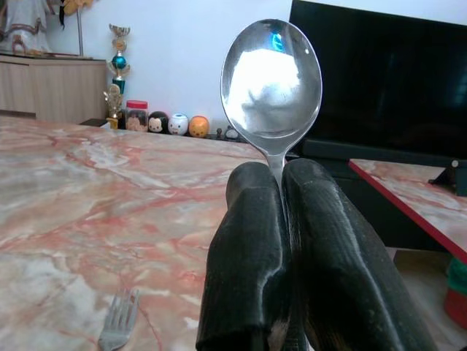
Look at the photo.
the spoon at pixel (271, 80) broader than 30 mm
a: Yes
b: No
a
How far away does the spoon at pixel (271, 80) sit from the point where this was shot?
a: 200 mm
b: 617 mm
c: 114 mm
d: 351 mm
c
